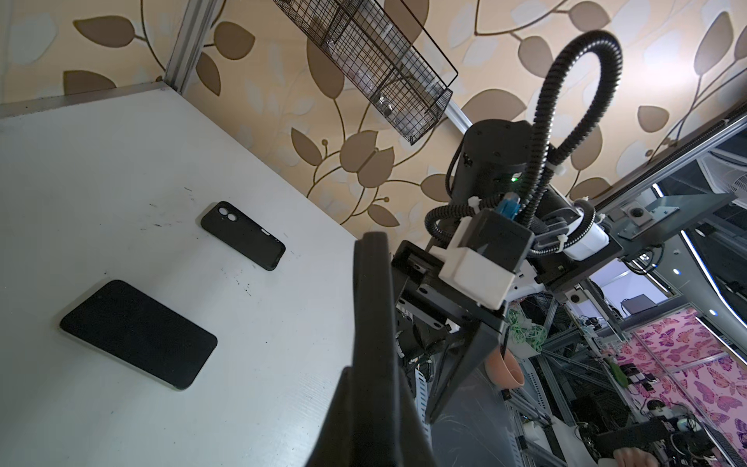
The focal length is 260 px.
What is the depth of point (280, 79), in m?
0.64
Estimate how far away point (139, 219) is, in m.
0.39
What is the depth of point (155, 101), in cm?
55.0
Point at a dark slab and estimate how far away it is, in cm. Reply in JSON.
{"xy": [137, 334], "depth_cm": 30.9}
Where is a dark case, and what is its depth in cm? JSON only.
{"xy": [242, 234], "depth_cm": 49.8}
